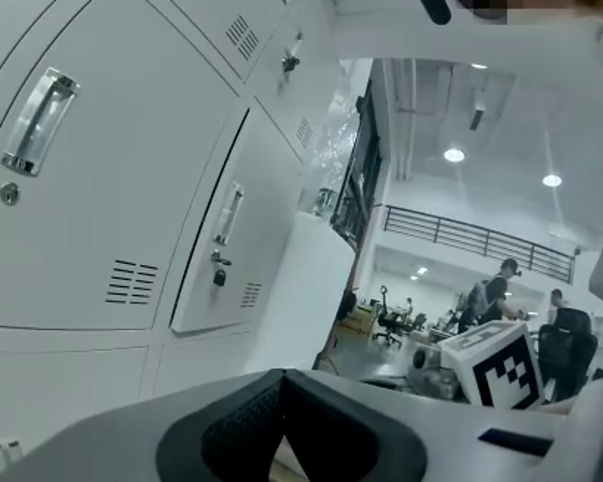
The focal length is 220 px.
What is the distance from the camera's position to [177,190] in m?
0.293

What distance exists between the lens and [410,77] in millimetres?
3435

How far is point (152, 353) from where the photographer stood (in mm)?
292

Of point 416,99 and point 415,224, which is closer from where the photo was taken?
point 416,99

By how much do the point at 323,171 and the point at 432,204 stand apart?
551.0 centimetres

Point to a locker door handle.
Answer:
(37, 123)

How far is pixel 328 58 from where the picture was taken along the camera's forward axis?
0.606m

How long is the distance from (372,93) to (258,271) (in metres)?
4.639

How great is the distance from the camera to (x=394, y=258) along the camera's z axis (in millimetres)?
5030

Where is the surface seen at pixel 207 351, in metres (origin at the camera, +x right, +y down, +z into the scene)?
(-0.199, 0.235, 0.412)

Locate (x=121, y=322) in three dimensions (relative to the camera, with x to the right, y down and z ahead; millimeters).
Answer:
(-250, 111, 240)

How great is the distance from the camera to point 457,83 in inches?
126.70

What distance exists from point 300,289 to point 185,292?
0.365 m

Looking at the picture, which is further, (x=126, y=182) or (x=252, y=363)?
(x=252, y=363)

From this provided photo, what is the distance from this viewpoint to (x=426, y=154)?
5.194 metres

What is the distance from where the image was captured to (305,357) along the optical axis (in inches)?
32.23

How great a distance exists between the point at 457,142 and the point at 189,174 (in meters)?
5.976

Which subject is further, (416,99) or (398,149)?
(398,149)
